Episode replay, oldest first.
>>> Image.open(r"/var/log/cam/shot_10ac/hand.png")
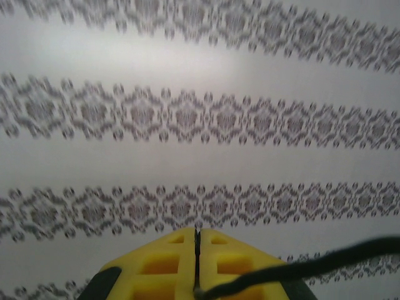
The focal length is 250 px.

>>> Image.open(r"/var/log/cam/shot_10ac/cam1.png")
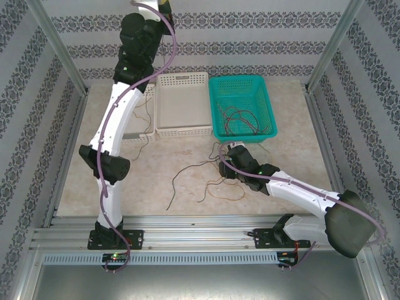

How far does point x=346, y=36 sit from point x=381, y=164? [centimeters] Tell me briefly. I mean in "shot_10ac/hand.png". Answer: The actual distance between point x=381, y=164 and point x=346, y=36 is close to 24.3 cm.
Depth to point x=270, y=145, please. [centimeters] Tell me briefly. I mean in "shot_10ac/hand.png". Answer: The distance between the lens and point x=270, y=145 is 38.4 cm.
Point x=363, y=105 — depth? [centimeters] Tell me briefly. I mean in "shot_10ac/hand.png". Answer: The distance between the lens and point x=363, y=105 is 41.9 cm.
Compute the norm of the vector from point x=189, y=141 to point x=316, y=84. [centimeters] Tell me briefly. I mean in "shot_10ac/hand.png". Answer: The estimated distance from point x=316, y=84 to point x=189, y=141 is 22.4 cm.
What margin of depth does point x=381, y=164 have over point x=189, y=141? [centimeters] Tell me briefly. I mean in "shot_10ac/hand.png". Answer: How much farther point x=381, y=164 is than point x=189, y=141 from the camera: 10.8 cm.
